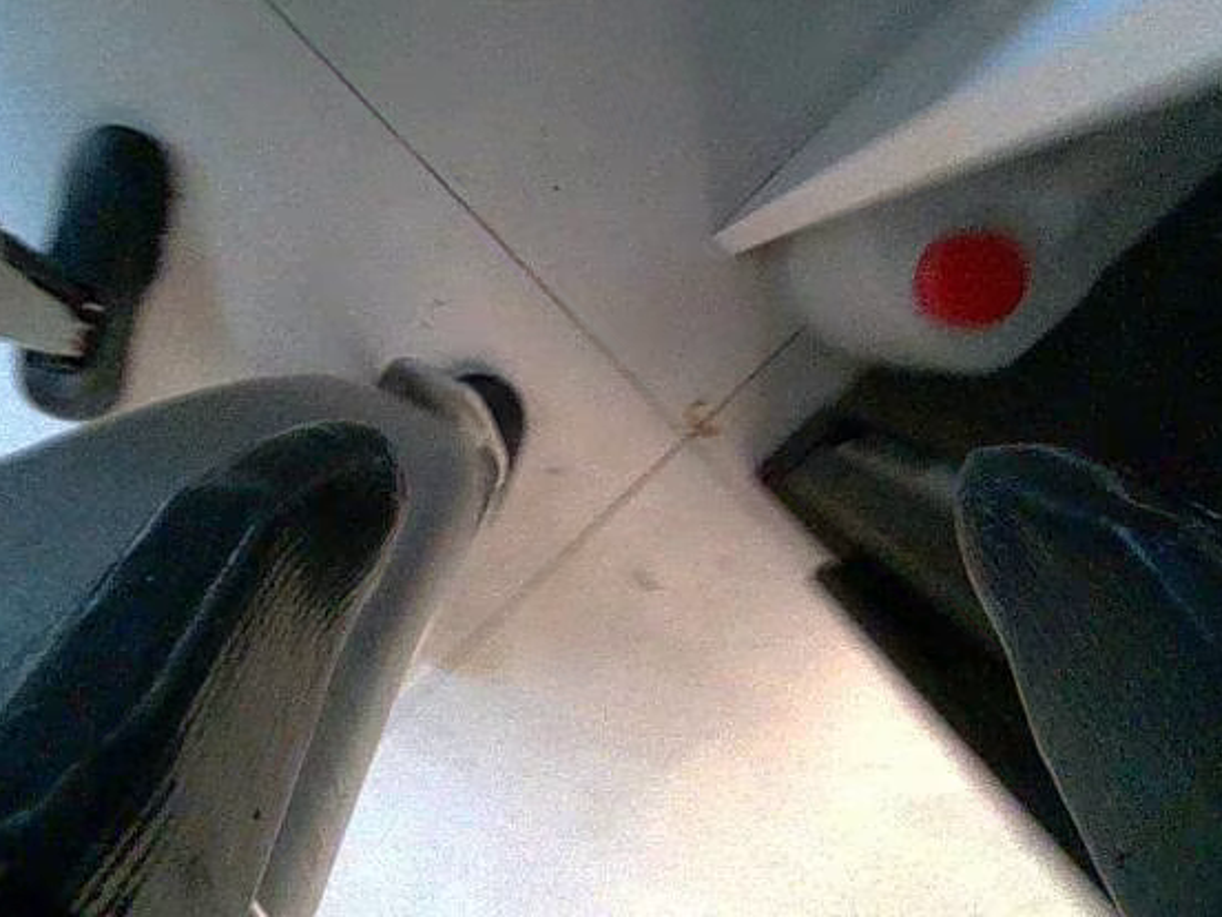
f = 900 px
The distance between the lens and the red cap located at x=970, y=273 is 0.382 m.
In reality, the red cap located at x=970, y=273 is 0.048 m wide.
